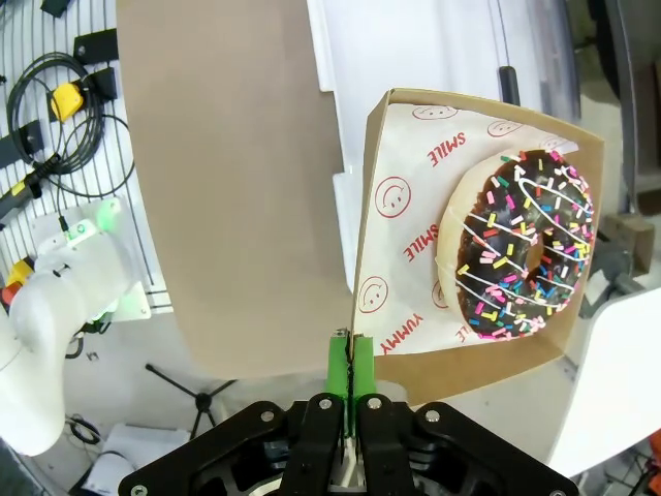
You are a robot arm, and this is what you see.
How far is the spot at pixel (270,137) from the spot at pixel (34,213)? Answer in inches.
Looks like 21.1 inches.
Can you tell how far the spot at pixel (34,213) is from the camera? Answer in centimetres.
Around 57.2 centimetres.
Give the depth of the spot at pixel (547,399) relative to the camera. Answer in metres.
The depth is 1.891 metres.
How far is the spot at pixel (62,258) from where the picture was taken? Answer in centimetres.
The camera is 48.2 centimetres from the spot at pixel (62,258).
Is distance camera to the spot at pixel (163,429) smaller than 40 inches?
no
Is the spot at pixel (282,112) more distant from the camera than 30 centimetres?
yes
